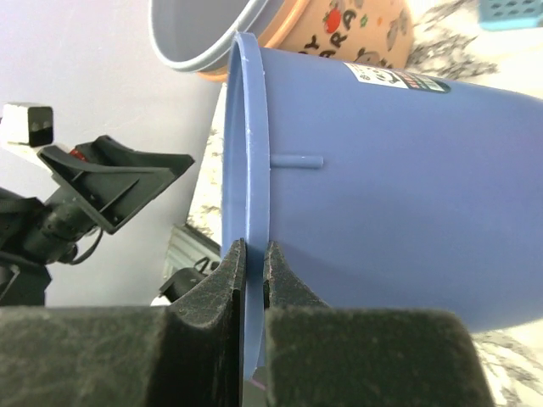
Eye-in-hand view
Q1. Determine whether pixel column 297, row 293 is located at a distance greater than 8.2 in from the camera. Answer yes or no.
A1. no

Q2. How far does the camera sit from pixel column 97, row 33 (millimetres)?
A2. 609 mm

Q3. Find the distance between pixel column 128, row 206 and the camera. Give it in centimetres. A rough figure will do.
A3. 33 cm

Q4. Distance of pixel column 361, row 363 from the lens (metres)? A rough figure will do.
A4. 0.03 m

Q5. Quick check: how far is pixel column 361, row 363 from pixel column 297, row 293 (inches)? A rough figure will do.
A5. 2 in

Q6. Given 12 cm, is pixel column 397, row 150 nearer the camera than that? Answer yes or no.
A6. no

